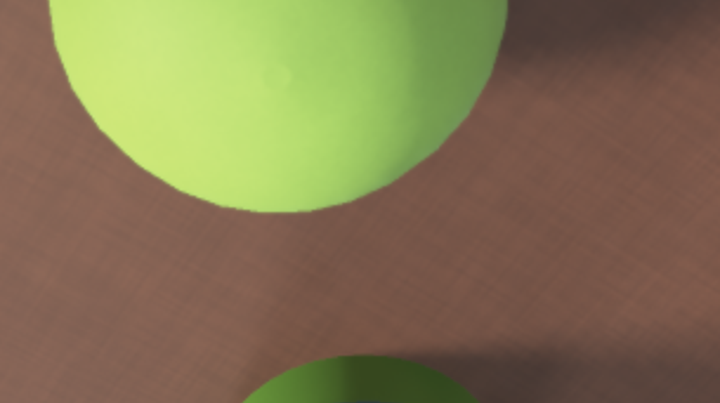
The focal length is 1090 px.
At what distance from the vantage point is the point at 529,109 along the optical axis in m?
0.21

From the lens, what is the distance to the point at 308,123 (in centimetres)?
13.4

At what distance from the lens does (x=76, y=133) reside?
0.20m

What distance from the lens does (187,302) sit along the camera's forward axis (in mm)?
227

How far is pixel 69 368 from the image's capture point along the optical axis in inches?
9.20

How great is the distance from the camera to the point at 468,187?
0.22m
